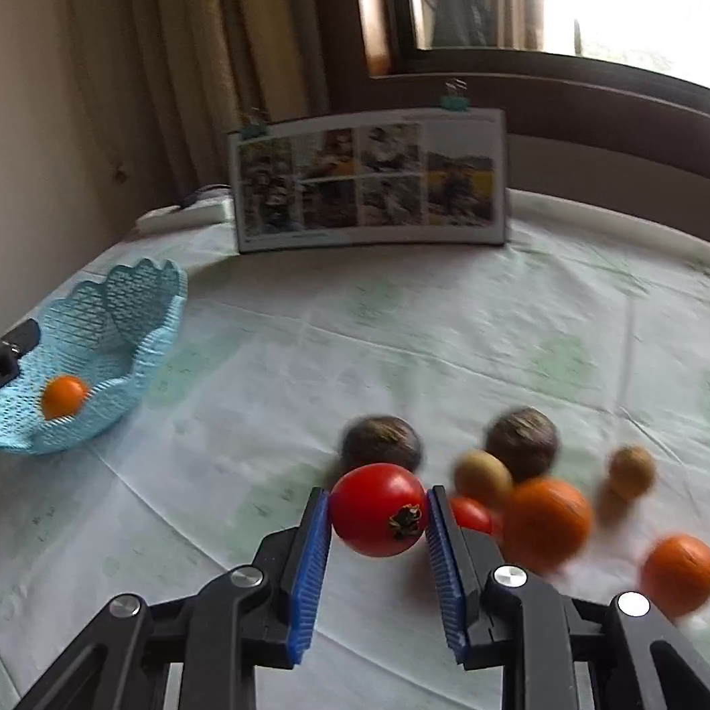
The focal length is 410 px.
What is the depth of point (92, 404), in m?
0.192
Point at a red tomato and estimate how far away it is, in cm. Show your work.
Position in the image: (377, 510)
Opposite edges: (328, 512), (427, 508)
Span in the image = sqrt((427 - 328)**2 + (512 - 508)**2) = 99 px
Actual span ~ 2.7 cm
Distance from the camera = focal length * actual span / span in the image = 410 * 2.7 / 99 = 11.2 cm
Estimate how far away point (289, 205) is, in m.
0.397
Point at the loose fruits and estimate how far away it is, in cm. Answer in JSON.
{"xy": [546, 522], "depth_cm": 14.6}
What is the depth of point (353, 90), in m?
0.690
